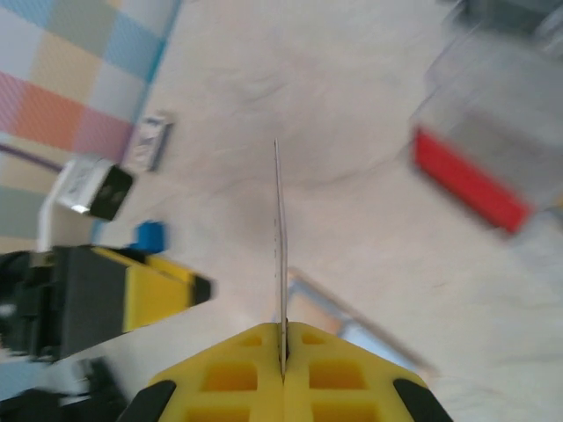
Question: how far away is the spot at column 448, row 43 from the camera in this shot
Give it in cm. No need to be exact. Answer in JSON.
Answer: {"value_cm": 29}

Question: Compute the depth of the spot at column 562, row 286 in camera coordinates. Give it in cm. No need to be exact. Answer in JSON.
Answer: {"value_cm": 22}

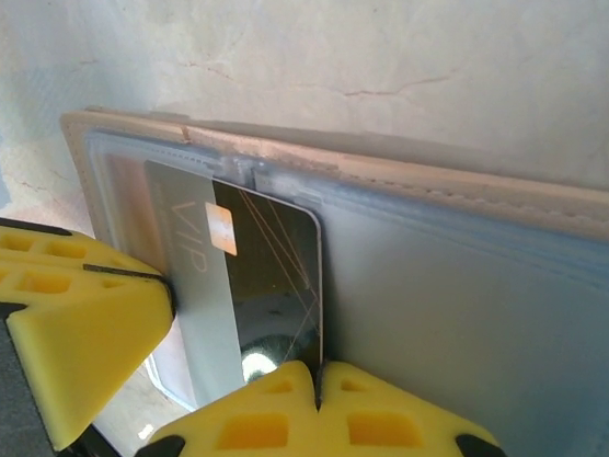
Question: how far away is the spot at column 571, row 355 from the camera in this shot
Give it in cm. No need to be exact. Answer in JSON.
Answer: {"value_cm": 6}

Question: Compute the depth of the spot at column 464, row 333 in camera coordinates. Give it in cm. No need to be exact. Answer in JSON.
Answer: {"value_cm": 7}

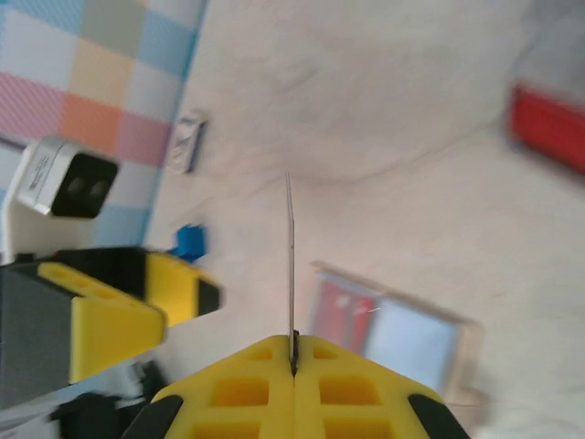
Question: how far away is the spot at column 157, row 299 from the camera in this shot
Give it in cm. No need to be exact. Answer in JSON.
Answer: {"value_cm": 25}

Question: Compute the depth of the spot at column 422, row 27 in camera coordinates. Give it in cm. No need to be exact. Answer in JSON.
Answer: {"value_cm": 29}

